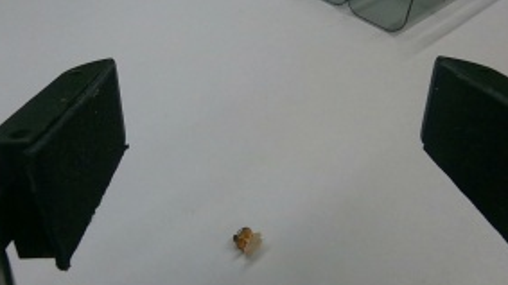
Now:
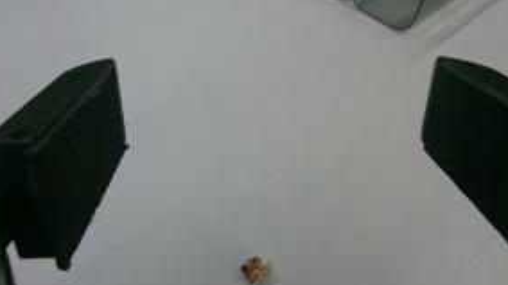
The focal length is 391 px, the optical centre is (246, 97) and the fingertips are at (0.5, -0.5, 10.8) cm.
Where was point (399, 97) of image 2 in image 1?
[392, 91]
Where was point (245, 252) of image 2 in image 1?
[237, 225]
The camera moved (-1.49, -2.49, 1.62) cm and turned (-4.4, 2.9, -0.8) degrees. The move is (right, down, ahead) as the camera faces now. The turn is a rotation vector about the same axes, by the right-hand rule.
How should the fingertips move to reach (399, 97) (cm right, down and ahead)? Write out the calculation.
In image 1: (392, 91)
Lens distortion: small
Without the rotation = (392, 91) rotated by (4.4, -2.9, 0.8) degrees = (371, 63)
Shift in y = 63 - 97 = -34 px
Pixels from centre = 63 - 97 = -34 px
Depth = (focal length · move down - pixels from centre · move ahead) / shift = (391 · (-2.49) - (-34) · 1.62) / (-34) = (-973.59 - (-55.08)) / (-34) = -918.51 / (-34) = 27.0 cm
Right of the camera = (x - centre x) · depth / focal length = (399 - 246) · 27.0 / 391 = 10.6 cm
Down from the camera = (y - centre y) · depth / focal length = (97 - 97) · 27.0 / 391 = 0.0 cm
Offset = (right, down, depth) - fingertips = (10.6, 0.0, 27.0) - (0.5, -0.5, 10.8) = (10.1, 0.5, 16.2) cm
Would the fingertips close on that exact spot? no
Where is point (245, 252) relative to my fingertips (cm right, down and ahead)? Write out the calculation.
In image 1: (237, 225)
Lens distortion: small
Without the rotation = (237, 225) rotated by (4.4, -2.9, 0.8) degrees = (216, 193)
Shift in y = 193 - 252 = -59 px
Pixels from centre = 193 - 97 = 96 px
Depth = (focal length · move down - pixels from centre · move ahead) / shift = (391 · (-2.49) - 96 · 1.62) / (-59) = (-973.59 - 155.52) / (-59) = -1129.11 / (-59) = 19.1 cm
Right of the camera = (x - centre x) · depth / focal length = (245 - 246) · 19.1 / 391 = 0.0 cm
Down from the camera = (y - centre y) · depth / focal length = (252 - 97) · 19.1 / 391 = 7.6 cm
Offset = (right, down, depth) - fingertips = (0.0, 7.6, 19.1) - (0.5, -0.5, 10.8) = (-0.5, 8.1, 8.3) cm
Would the fingertips close on that exact spot? no
